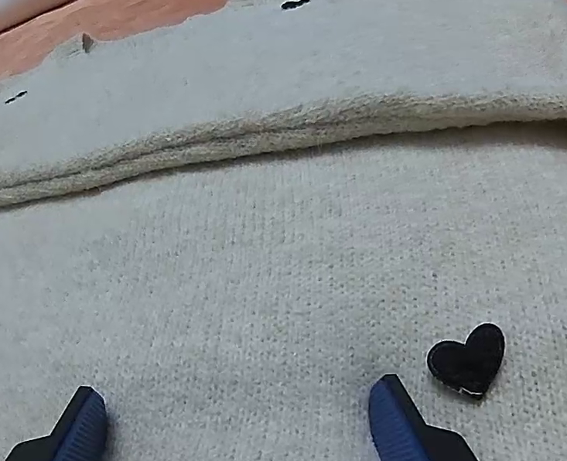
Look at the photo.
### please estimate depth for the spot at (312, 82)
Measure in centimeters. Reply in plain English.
I'd estimate 17.9 cm.

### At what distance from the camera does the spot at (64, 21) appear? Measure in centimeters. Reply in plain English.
Maybe 53.1 cm.

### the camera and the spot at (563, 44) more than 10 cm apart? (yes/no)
Yes

